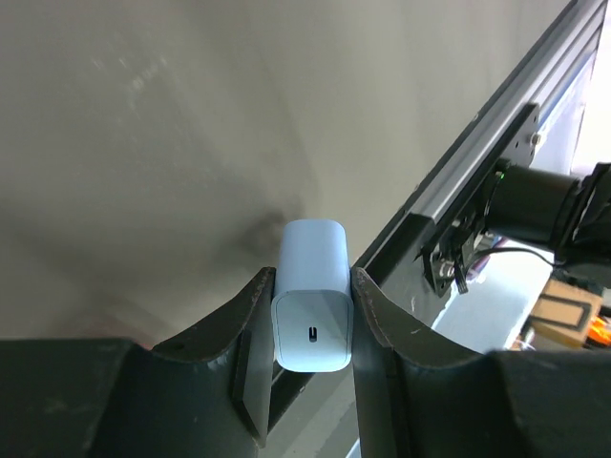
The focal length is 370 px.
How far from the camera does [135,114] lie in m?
0.11

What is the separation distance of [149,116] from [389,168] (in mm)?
140

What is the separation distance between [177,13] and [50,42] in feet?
0.11

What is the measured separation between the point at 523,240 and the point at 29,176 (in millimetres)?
322

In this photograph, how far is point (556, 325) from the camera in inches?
70.21

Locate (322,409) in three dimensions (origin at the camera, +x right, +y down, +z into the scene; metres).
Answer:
(0.008, 0.120, 0.246)

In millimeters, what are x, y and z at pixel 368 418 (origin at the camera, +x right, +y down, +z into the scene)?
(16, 50, 99)

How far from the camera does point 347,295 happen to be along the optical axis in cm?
12.4

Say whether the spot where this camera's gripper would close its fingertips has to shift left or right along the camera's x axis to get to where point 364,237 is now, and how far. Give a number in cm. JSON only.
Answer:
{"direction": "right", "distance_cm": 3.0}

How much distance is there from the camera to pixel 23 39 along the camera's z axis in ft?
0.27

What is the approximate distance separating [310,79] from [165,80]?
6.1 centimetres

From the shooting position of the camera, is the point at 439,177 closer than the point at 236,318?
No

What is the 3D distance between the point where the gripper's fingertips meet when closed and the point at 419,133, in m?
0.13

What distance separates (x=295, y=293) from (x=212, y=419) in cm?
6.1

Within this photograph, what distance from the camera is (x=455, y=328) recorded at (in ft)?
1.35

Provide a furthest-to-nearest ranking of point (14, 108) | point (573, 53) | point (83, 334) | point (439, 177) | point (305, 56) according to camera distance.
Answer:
point (573, 53)
point (439, 177)
point (305, 56)
point (83, 334)
point (14, 108)

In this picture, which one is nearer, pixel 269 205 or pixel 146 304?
pixel 146 304

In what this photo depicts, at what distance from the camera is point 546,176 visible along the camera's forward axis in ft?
0.96

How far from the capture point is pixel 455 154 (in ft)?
0.93

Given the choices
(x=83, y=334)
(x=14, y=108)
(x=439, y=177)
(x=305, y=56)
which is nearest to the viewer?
(x=14, y=108)

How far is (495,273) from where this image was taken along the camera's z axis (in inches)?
18.09

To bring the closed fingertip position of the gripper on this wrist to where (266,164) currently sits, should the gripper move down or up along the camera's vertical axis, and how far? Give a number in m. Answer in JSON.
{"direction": "up", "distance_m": 0.045}

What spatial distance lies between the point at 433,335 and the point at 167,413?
0.06 meters

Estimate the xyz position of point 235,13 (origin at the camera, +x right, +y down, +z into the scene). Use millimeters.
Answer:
(-24, -68, 117)

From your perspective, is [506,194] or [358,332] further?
[506,194]

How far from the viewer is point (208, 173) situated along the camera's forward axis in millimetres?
129

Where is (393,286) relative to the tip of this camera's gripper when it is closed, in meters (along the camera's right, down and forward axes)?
(0.057, 0.021, 0.112)
